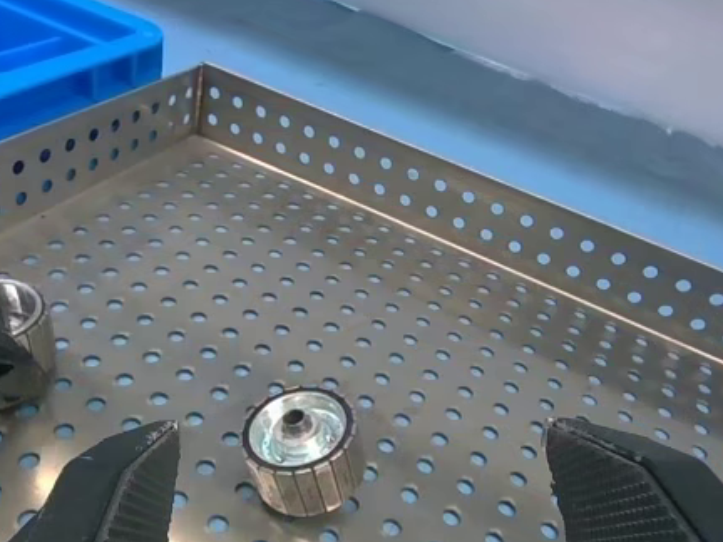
The metal roller located at (302, 449) — how wide is it in reality (millimeters)? Reply in plain English. -> It's about 34 millimetres across.
Tell me the distance from the viewpoint to the metal roller located at (302, 449). I need it in millimeters. Reply in plain English. -> 203 millimetres.
